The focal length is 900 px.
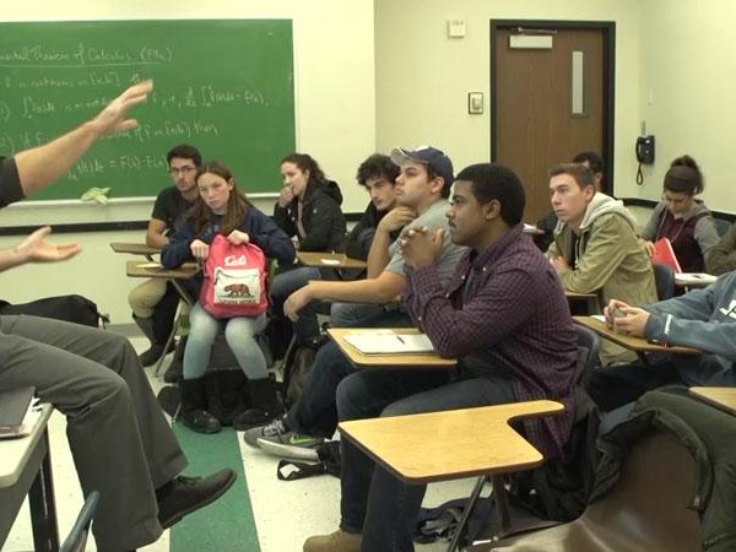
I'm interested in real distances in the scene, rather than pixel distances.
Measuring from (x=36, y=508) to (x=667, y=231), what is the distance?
143 inches

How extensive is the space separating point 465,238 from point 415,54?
14.1ft

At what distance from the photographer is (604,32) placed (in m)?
6.99

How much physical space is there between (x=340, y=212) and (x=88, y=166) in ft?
5.94

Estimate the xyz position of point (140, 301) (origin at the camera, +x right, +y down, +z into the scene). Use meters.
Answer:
(-1.29, 0.14, 5.12)

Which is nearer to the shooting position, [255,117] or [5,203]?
[5,203]

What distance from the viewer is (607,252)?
11.4 ft

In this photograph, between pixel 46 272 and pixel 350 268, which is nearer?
pixel 350 268

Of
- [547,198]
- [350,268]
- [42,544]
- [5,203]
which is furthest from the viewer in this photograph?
[547,198]

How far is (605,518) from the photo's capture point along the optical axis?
6.60 feet

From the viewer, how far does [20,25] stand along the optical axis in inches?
225

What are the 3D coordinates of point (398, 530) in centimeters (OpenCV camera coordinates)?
(8, 65, 229)

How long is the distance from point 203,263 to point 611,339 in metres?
2.12

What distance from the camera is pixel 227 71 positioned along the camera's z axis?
5.99 meters

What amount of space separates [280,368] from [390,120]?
2.43 meters

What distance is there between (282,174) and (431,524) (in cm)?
323

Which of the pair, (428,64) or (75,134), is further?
(428,64)

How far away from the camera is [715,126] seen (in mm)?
5941

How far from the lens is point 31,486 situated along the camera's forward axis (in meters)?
2.37

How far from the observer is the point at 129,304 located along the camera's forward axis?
569cm

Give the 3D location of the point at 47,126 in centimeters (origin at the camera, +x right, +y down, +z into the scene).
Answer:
(-205, -96, 582)

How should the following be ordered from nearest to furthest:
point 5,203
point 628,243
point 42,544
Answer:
point 5,203
point 42,544
point 628,243

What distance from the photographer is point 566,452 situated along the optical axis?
239 centimetres
